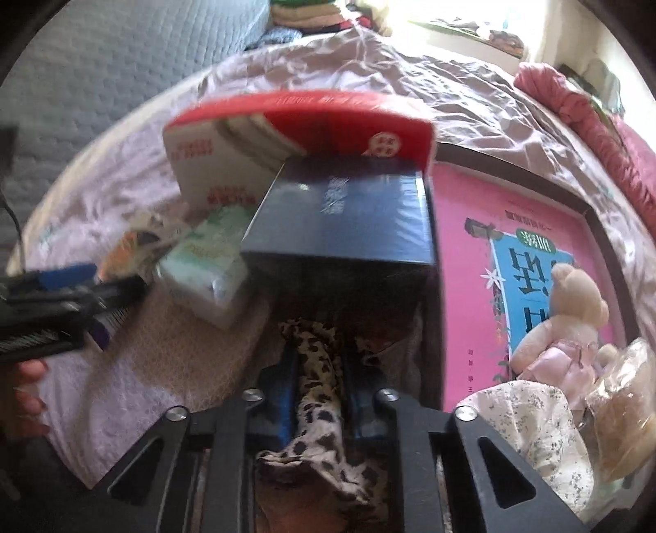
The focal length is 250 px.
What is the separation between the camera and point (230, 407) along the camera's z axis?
0.07 meters

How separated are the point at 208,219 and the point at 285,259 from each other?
8.8 cm

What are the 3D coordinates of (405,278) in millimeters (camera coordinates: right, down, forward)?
(29, -1, 86)

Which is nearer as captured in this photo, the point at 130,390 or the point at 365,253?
the point at 365,253

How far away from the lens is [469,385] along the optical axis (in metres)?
0.11

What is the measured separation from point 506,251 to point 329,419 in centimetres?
16.4

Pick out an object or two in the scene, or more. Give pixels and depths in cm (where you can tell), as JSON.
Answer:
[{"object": "dark box", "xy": [349, 213], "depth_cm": 9.7}, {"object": "leopard-print cloth", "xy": [318, 394], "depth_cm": 8.9}, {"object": "floral cloth", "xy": [533, 431]}, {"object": "beige teddy bear", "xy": [570, 324]}, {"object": "pink picture box", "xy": [513, 246], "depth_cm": 15.1}]

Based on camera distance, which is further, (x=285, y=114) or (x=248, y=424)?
(x=285, y=114)

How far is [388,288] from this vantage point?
0.09 m

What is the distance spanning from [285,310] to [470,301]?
0.343 ft

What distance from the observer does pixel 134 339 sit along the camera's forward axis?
0.416ft

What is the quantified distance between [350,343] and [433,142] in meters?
0.11

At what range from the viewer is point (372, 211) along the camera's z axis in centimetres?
9.6

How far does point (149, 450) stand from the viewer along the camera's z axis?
0.05 m

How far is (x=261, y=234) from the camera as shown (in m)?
0.10

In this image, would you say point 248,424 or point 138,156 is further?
point 138,156

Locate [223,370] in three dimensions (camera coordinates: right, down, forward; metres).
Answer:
(-0.051, 0.046, 0.117)

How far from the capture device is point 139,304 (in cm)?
14.0
